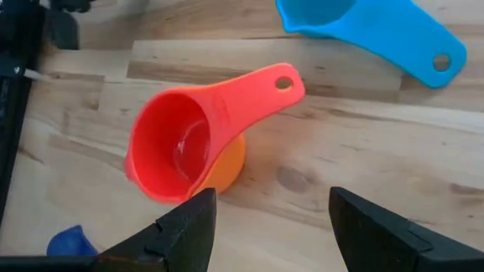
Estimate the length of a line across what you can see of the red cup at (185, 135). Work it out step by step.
Actual span ≈ 12.3 cm
Edges: (135, 181), (260, 68)
Span in pixels = √((260 - 135)² + (181 - 68)²) = 169 px
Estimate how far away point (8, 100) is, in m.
0.402
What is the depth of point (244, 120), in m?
0.172
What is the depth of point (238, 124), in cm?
17.2
